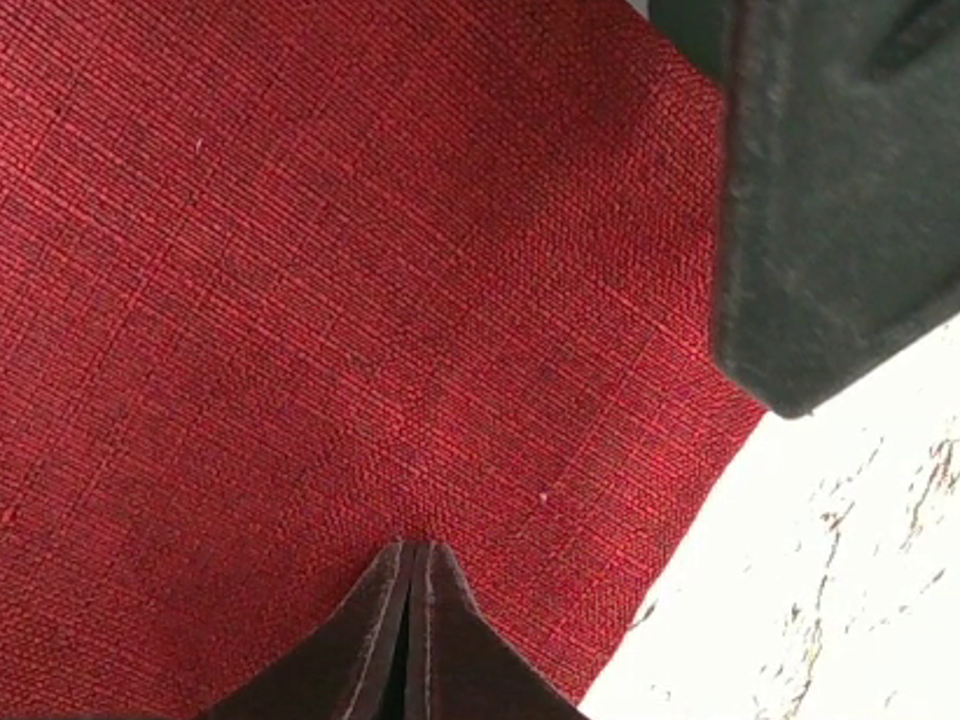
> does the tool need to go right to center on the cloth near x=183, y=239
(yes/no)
No
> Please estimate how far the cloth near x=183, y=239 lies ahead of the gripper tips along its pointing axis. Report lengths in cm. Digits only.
2.4
